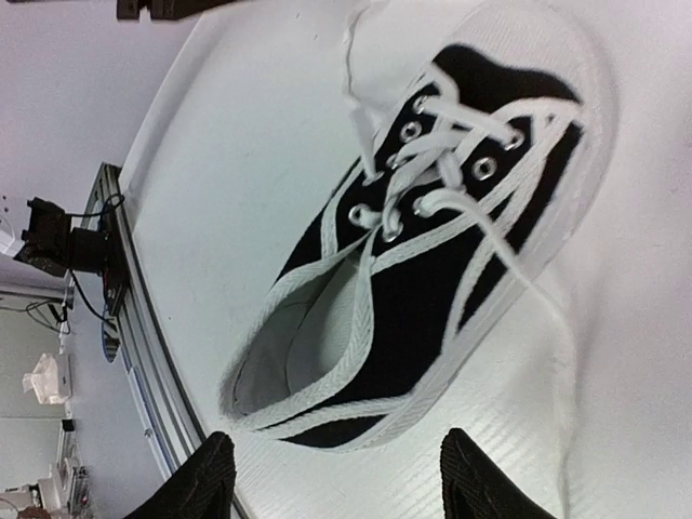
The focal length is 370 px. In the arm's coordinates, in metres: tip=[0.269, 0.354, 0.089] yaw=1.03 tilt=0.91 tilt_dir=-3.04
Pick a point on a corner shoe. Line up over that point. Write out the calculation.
Corner shoe: pixel (487, 161)
Going straight down, the gripper lands at: (462, 398)
Gap right in the picture: about 0.033 m
Gap up in the picture: about 0.092 m
Picture right, in the arm's axes = (cos(yaw), sin(yaw)) = (cos(1.03), sin(1.03)) = (0.515, 0.857)
Picture up, in the arm's axes = (-sin(yaw), cos(yaw)) = (-0.857, 0.515)
Move = gap right * picture right + gap up * picture up = 0.033 * (0.515, 0.857) + 0.092 * (-0.857, 0.515) = (-0.062, 0.076) m
Goal = tip + move = (0.269, 0.354) + (-0.062, 0.076) = (0.207, 0.430) m
Distance to move = sqrt((-0.062)^2 + 0.076^2) = 0.098 m
Lined up before moving (within 0.02 m)? 0.098 >= 0.02, so no
